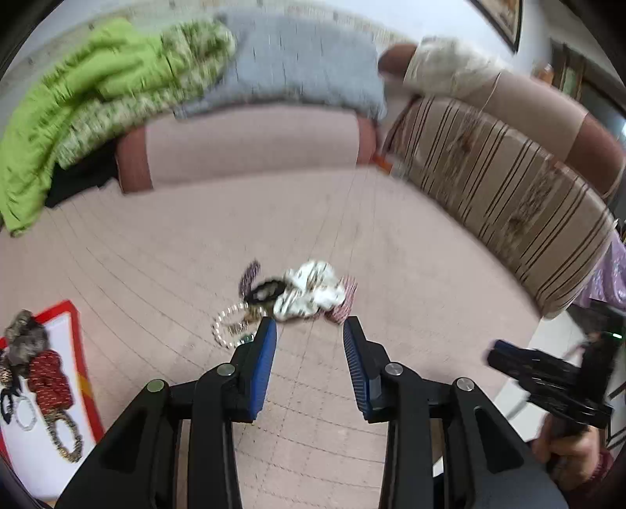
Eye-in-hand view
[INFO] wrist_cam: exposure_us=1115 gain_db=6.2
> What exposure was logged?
1115 µs
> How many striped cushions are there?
One
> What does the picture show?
Black gripper jaws with blue tips reach toward a pile of scrunchies and a beaded bracelet on a pinkish quilted surface, with cushions and a green cloth behind and more hair ties on a red-edged white tray at the left.
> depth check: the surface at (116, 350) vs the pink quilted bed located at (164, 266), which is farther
the pink quilted bed located at (164, 266)
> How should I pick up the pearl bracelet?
Grip it gently and lift slowly
